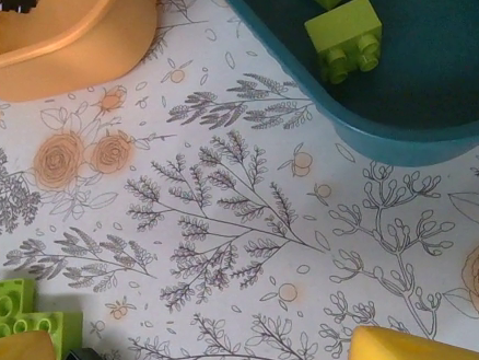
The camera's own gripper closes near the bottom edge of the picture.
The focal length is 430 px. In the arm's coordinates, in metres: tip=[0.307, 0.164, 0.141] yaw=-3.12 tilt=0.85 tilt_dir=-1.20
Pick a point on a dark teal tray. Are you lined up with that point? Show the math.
Dark teal tray: at (457, 78)
Where the gripper would land if lowered vertically: (294, 343)
Offset right in the picture ≈ 0.092 m
Offset up in the picture ≈ 0.122 m
Picture right, in the arm's axes = (cos(yaw), sin(yaw)) = (cos(-3.12), sin(-3.12)) = (-1.000, -0.022)
Picture up, in the arm's axes = (-sin(yaw), cos(yaw)) = (0.022, -1.000)
Move = offset right × picture right + offset up × picture up = 0.092 × (-1.000, -0.022) + 0.122 × (0.022, -1.000) = (-0.089, -0.124) m
New position = tip + move = (0.307, 0.164) + (-0.089, -0.124) = (0.218, 0.040) m
Length of the move = √((-0.089)² + (-0.124)²) = 0.153 m
Lined up (within 0.02 m)? 0.153 ≥ 0.02, so no
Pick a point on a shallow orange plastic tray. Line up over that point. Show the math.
Shallow orange plastic tray: at (90, 28)
Where the gripper would land if lowered vertically: (294, 343)
Offset right in the picture ≈ -0.082 m
Offset up in the picture ≈ 0.157 m
Picture right, in the arm's axes = (cos(yaw), sin(yaw)) = (cos(-3.12), sin(-3.12)) = (-1.000, -0.022)
Picture up, in the arm's axes = (-sin(yaw), cos(yaw)) = (0.022, -1.000)
Move = offset right × picture right + offset up × picture up = -0.082 × (-1.000, -0.022) + 0.157 × (0.022, -1.000) = (0.085, -0.155) m
New position = tip + move = (0.307, 0.164) + (0.085, -0.155) = (0.392, 0.009) m
Length of the move = √(0.085² + (-0.155)²) = 0.177 m
Already lined up (within 0.02 m)? 0.177 ≥ 0.02, so no
